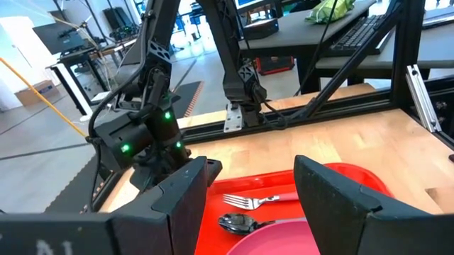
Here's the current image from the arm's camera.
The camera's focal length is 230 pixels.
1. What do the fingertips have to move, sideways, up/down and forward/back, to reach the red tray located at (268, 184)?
6.7 cm to the right; 20.0 cm down; 29.2 cm forward
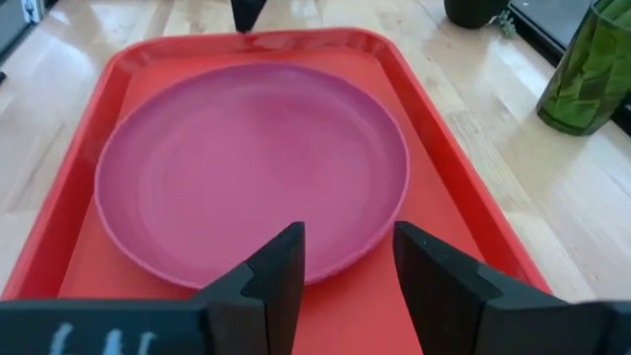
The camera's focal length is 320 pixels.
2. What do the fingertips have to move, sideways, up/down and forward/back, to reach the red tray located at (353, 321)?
1.4 cm to the right; 11.1 cm down; 7.3 cm forward
